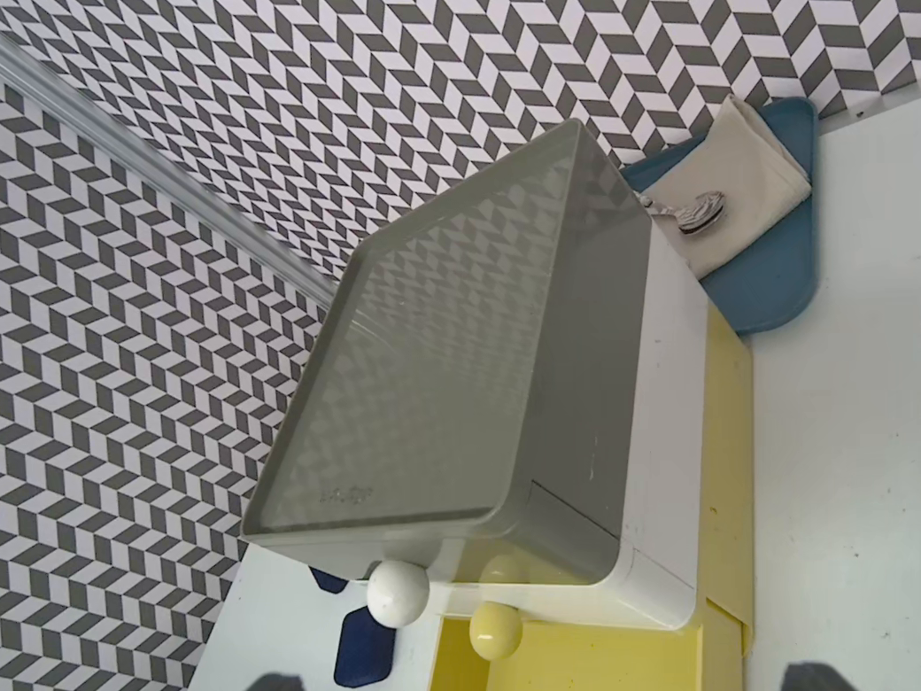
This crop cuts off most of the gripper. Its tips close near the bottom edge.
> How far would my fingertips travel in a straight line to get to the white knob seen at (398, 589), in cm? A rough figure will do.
18 cm.
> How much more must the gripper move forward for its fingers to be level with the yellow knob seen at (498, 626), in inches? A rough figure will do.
Roughly 6 in ahead of the tips.
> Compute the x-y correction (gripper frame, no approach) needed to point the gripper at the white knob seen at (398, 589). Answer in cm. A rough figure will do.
Move the gripper 5 cm left and 12 cm down.
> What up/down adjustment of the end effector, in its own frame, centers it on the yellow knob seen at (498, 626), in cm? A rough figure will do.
Shift 17 cm down.
